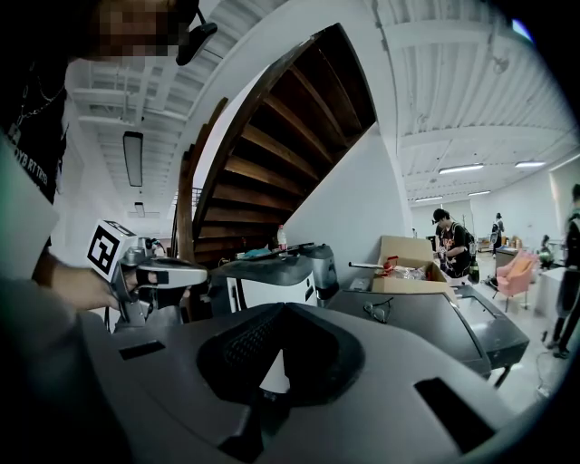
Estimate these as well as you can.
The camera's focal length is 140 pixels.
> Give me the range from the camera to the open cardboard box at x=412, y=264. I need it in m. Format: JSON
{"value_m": 1.08}
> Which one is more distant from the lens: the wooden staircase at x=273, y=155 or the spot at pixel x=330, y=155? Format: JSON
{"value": "spot at pixel x=330, y=155"}
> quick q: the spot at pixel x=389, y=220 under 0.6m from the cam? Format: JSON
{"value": false}
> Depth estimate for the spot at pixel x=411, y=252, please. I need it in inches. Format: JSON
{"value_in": 45}
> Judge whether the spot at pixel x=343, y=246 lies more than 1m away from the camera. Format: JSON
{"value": true}
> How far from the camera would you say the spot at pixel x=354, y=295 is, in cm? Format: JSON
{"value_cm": 68}
